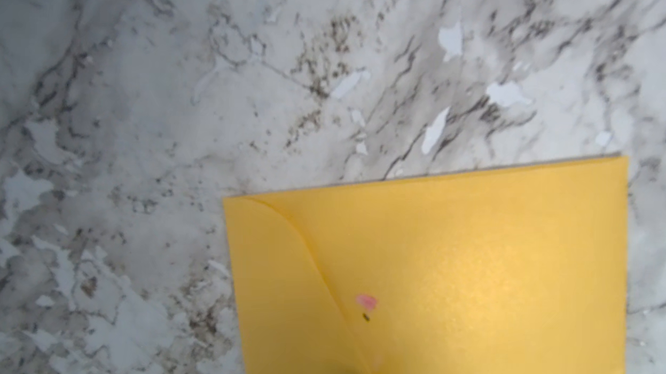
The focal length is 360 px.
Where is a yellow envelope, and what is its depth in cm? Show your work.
Position in the image: (462, 328)
Endpoints: (242, 341), (625, 341)
Size in pixels = 625 − 242 = 383 px
Actual size ≈ 10.7 cm
Depth = focal length × actual size / size in pixels = 360 × 10.7 / 383 = 10.1 cm
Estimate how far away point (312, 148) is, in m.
0.10
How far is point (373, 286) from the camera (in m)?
0.10
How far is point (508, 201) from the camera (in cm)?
9.5
